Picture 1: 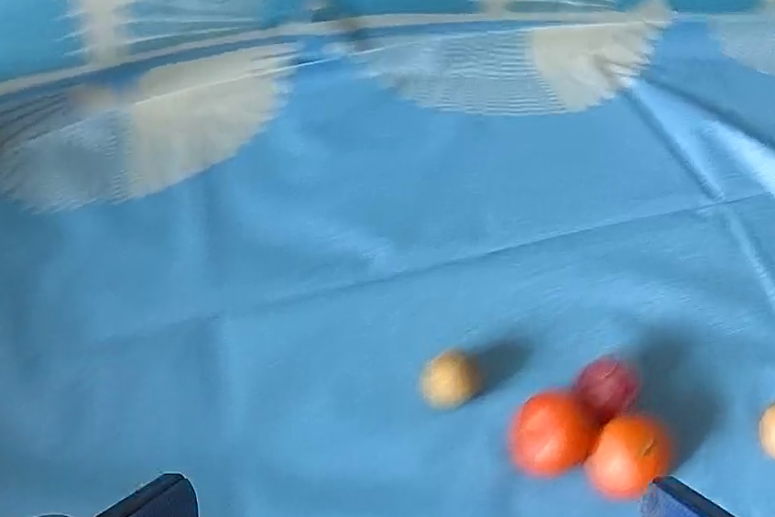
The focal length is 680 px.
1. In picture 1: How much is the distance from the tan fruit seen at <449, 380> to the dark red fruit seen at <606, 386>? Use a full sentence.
Measured point to point, the tan fruit seen at <449, 380> and the dark red fruit seen at <606, 386> are 2.8 inches apart.
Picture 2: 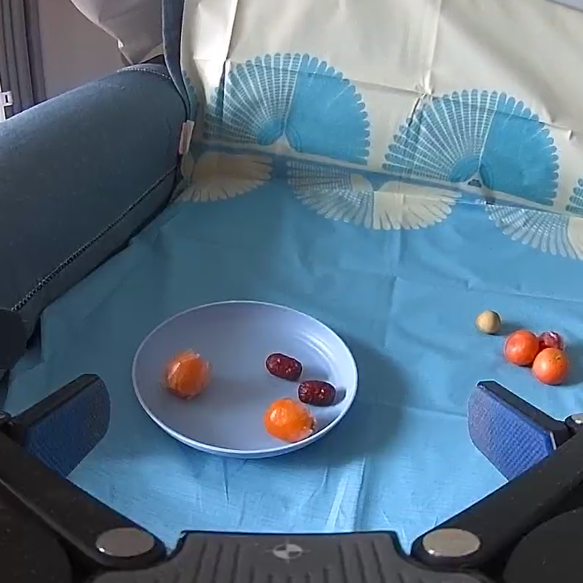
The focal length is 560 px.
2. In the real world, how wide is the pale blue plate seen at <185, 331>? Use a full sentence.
Side to side, the width of the pale blue plate seen at <185, 331> is about 7.8 inches.
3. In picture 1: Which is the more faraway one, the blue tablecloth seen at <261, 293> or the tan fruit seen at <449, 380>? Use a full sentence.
Ranking the blue tablecloth seen at <261, 293> and the tan fruit seen at <449, 380> by depth, the farther comes out as the blue tablecloth.
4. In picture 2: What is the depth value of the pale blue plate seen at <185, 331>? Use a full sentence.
The distance between the lens and the pale blue plate seen at <185, 331> is 20.6 inches.
